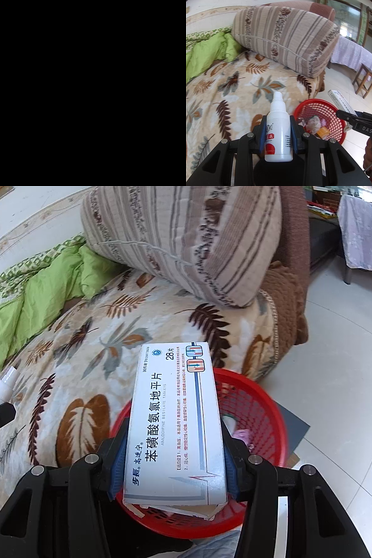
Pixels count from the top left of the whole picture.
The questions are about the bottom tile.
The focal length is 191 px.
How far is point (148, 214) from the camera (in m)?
0.295
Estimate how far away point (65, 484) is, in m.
0.061
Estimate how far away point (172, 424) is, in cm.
10.0
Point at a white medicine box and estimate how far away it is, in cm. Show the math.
Pixel: (175, 421)
Opposite edges: (128, 427), (221, 427)
Span in pixels = 221 − 128 = 93 px
Physical span ≈ 5.1 cm
Depth = focal length × physical span ÷ span in pixels = 191 × 5.1 ÷ 93 = 10.5 cm
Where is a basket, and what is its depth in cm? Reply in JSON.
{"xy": [262, 405], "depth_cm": 20.4}
